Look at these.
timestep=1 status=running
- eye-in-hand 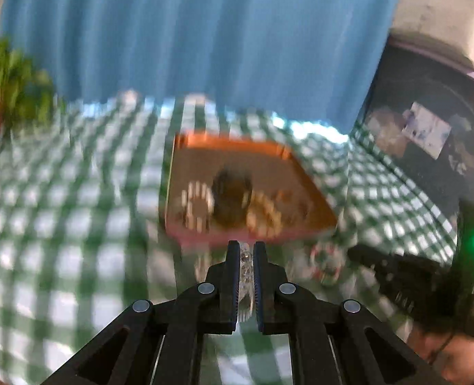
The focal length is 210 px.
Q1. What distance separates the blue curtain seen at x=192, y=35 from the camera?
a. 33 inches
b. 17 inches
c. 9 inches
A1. b.

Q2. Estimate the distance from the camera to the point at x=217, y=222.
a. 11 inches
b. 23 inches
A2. a.

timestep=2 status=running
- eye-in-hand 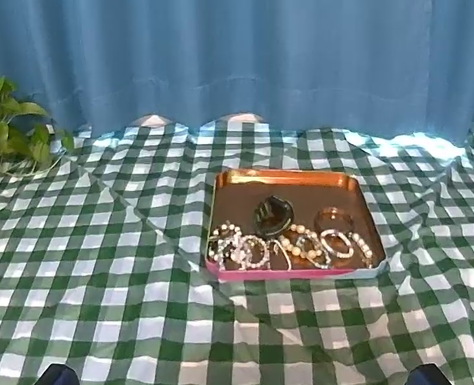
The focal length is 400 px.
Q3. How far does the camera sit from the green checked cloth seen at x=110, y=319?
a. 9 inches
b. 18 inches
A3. b.

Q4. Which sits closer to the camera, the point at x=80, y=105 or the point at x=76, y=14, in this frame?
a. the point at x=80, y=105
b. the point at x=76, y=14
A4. b.

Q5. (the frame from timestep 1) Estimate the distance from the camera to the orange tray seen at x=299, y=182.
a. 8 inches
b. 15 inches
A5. b.

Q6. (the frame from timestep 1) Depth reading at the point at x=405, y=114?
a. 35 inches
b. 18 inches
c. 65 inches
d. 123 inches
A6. b.

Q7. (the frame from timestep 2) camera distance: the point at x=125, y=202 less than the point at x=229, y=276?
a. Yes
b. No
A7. b.

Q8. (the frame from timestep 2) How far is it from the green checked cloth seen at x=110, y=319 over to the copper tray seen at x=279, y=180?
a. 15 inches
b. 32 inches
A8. a.

